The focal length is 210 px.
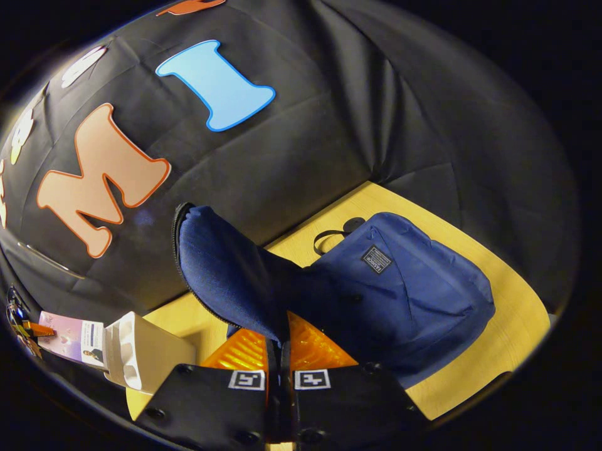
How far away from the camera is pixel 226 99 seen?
344mm

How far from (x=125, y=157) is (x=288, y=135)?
0.402 m

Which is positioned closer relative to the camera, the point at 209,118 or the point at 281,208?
the point at 209,118

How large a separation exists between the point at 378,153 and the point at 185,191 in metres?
0.576

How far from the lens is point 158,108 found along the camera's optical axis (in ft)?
0.957

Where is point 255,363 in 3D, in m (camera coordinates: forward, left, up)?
(0.070, 0.019, -0.073)

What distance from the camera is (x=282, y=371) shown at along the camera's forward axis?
6.8cm

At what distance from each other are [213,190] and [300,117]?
0.298 m

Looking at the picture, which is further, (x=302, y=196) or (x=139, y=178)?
(x=302, y=196)

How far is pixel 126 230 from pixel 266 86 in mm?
543

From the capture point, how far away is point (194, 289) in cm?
9.2

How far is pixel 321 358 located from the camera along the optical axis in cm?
7.7

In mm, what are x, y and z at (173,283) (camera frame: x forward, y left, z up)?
(550, 429, -223)

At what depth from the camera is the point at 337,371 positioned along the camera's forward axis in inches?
2.45

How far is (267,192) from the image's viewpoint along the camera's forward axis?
499mm

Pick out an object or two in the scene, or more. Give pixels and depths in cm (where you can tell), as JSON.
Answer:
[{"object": "blue schoolbag", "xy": [406, 294]}, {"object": "bookshelf", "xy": [140, 354], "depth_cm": 21.7}, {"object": "table", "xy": [506, 326]}]

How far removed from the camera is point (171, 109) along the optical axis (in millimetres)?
309

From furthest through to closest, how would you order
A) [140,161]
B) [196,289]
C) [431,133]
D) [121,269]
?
[431,133] → [121,269] → [140,161] → [196,289]
